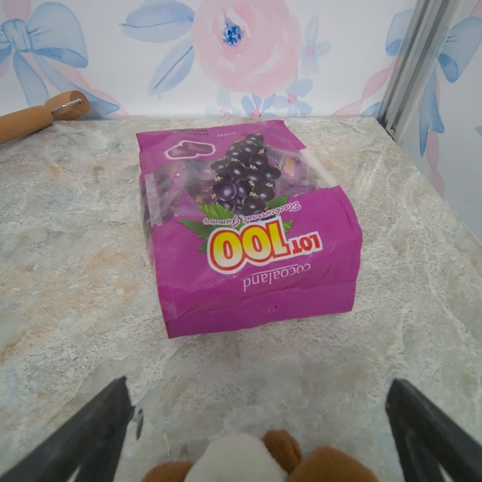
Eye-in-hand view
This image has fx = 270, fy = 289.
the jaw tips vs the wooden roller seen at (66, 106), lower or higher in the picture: lower
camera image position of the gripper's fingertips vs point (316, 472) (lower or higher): higher
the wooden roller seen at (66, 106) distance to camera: 34 centimeters
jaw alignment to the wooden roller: 25 centimeters left, 8 centimeters up
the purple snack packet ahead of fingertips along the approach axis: 9 centimeters
